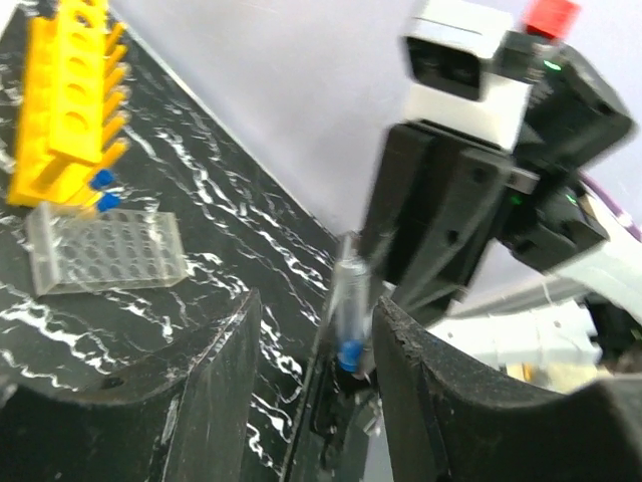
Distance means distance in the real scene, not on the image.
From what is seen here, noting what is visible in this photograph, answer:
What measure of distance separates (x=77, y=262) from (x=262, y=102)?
392mm

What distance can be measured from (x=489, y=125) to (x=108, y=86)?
0.372 meters

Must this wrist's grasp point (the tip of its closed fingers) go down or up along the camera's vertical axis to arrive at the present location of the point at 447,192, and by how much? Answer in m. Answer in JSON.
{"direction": "up", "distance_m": 0.044}

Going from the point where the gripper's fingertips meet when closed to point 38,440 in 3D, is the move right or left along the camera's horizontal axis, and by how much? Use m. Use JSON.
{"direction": "left", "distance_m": 0.025}

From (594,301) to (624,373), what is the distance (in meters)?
0.082

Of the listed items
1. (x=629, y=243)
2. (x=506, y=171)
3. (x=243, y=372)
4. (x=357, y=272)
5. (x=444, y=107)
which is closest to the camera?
(x=243, y=372)

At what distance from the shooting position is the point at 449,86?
0.219 metres

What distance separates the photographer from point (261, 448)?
1.569 feet

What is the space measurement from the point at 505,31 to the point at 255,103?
531mm

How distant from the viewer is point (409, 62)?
0.215 m

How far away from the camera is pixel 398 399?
99 millimetres

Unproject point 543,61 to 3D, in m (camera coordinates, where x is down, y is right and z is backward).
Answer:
(-0.081, 0.100, -0.195)

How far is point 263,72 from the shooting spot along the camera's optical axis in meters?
0.639

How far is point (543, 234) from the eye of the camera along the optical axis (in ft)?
1.019

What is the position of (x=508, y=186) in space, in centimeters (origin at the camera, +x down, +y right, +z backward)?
(-2.8, 9.5, -21.9)

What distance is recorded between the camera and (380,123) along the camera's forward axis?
0.663 meters

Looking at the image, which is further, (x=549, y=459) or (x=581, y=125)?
(x=581, y=125)

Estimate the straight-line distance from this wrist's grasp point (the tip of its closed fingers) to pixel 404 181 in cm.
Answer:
9.9

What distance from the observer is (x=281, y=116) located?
0.680 m

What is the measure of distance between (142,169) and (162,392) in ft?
1.626

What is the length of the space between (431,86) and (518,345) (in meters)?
0.386

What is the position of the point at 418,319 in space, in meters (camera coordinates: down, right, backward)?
(0.045, 0.056, -0.248)

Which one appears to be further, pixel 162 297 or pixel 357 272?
pixel 162 297

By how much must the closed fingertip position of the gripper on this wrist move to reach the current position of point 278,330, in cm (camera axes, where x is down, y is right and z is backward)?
(9.9, -5.4, -42.6)

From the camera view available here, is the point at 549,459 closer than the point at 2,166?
Yes

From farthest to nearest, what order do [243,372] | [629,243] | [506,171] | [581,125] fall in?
1. [629,243]
2. [581,125]
3. [506,171]
4. [243,372]

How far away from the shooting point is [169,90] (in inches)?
23.78
